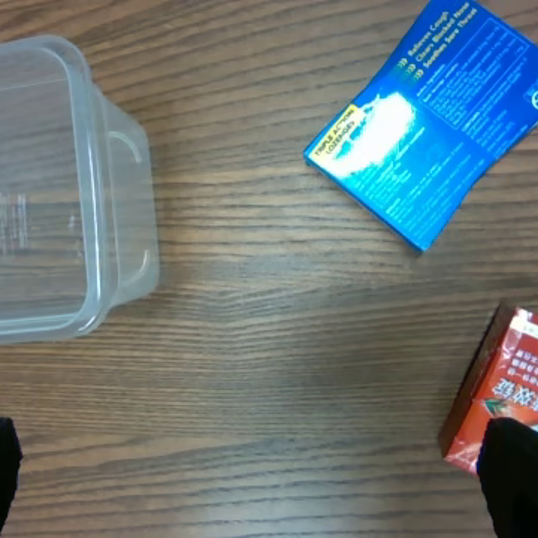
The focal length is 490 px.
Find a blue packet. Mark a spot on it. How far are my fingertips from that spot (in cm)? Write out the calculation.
Where the fingertips would meet: at (241, 445), depth ~ 9.5 cm
Blue packet: at (467, 87), depth ~ 23.8 cm
Ahead = object depth - fingertip depth = 23.8 - 9.5 = 14.3 cm
Right of the fingertips ~ 11.1 cm
Down from the fingertips ~ -12.3 cm
Total distance = sqrt(ahead**2 + right**2 + down**2) = sqrt(14.3**2 + 11.1**2 + (-12.3)**2) = 21.9 cm
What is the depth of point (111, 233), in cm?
21.4
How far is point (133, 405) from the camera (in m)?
0.310
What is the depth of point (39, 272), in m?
0.321
